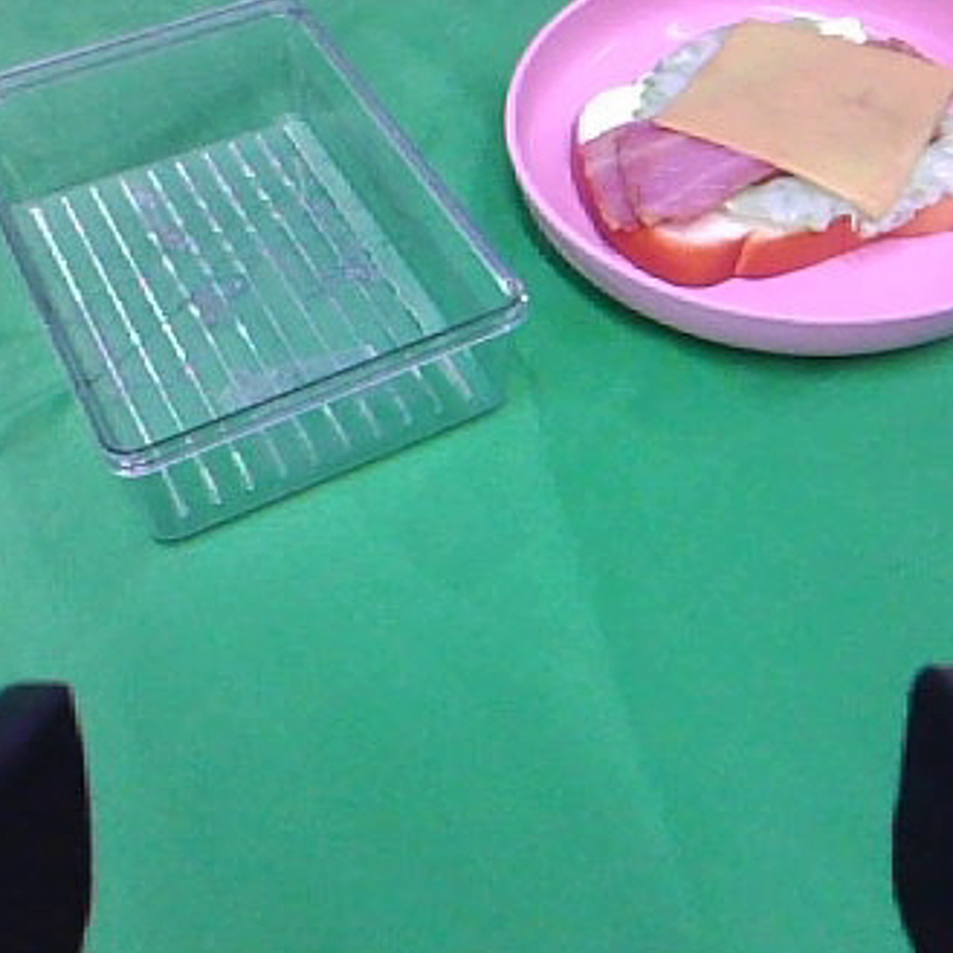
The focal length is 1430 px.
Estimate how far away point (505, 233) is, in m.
0.521
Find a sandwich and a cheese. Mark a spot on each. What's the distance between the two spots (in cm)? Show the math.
Sandwich: pixel (777, 146), depth ≈ 50.0 cm
Cheese: pixel (844, 114), depth ≈ 51.0 cm
Gap across the image ≈ 2.9 cm
Depth gap = 51.0 − 50.0 = 1.0 cm
Straight-line distance = √(gap across the image² + depth gap²) = √(2.9² + 1.0²) = 3.1 cm
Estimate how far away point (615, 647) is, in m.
0.408
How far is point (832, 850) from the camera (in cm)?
36.9
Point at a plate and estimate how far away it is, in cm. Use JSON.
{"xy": [908, 291], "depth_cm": 49.4}
